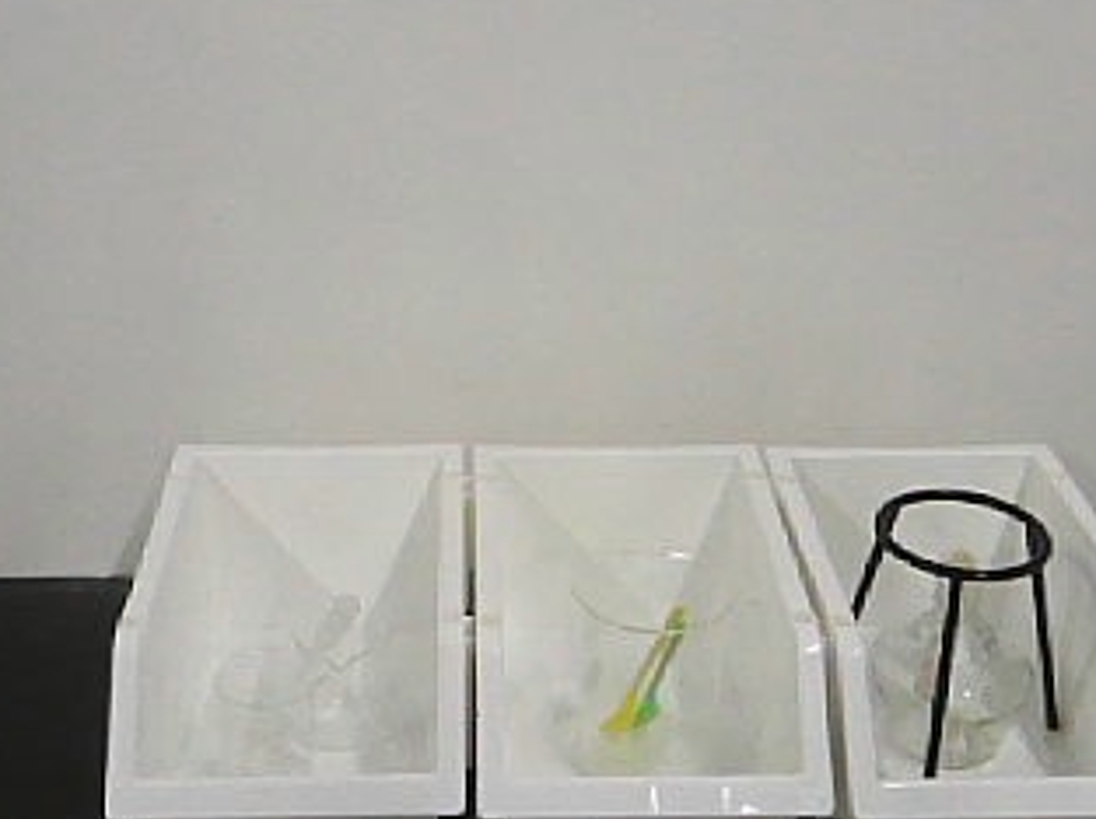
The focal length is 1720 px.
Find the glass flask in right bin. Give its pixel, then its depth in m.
(982, 663), 0.848 m
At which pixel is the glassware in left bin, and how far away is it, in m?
(271, 708), 0.878 m
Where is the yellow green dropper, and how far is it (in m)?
(639, 712), 0.856 m
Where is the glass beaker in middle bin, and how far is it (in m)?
(635, 628), 0.938 m
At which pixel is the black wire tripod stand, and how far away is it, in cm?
(887, 551), 92.5 cm
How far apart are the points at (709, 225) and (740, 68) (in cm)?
8.8
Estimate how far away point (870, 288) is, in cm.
95.3
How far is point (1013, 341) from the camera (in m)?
0.970
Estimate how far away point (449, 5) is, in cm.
89.0
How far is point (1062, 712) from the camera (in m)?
0.868
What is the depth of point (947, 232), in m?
0.939
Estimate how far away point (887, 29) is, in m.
0.898
